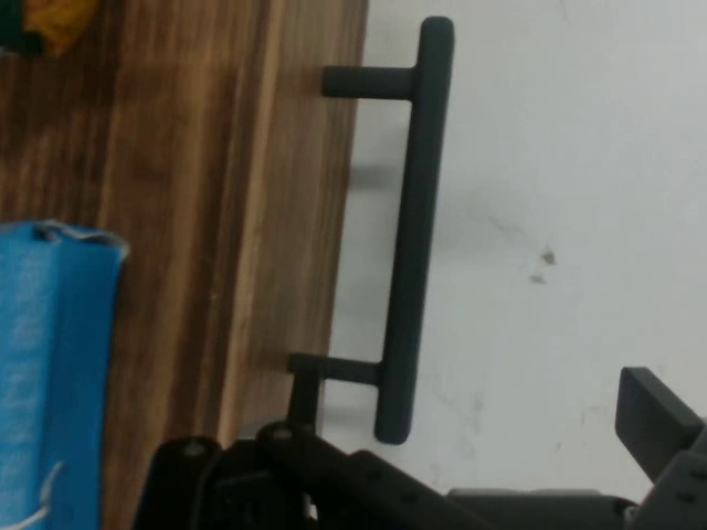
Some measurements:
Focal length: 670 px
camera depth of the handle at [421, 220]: 27.9 centimetres
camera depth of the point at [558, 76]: 33.9 centimetres
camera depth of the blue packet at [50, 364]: 20.2 centimetres
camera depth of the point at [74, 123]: 24.9 centimetres
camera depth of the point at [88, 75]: 24.8 centimetres
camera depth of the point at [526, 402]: 33.0 centimetres
